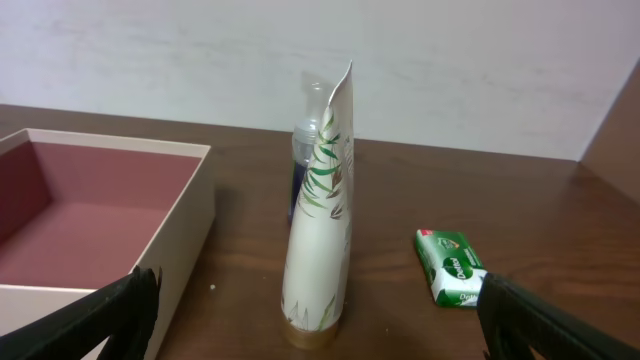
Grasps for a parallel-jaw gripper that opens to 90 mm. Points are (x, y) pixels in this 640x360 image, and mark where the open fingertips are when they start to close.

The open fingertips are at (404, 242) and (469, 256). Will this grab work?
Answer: Yes

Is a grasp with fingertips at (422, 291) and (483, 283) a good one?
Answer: Yes

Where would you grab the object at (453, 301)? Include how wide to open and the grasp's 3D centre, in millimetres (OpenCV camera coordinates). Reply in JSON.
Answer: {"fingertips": [[406, 265], [487, 277]], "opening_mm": 85, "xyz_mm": [136, 97, 338]}

